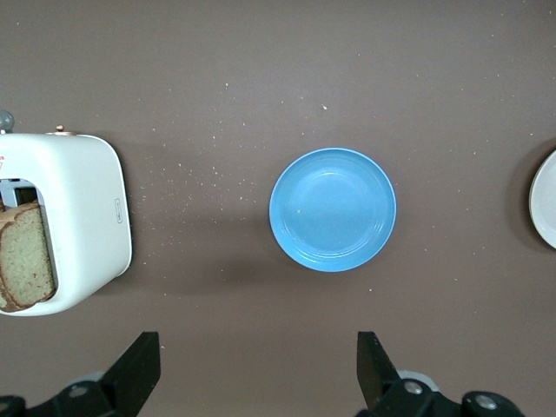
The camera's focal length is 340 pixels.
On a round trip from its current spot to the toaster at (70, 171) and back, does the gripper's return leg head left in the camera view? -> no
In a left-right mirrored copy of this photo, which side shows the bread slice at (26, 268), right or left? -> right
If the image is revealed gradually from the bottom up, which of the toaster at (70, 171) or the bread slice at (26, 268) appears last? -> the toaster
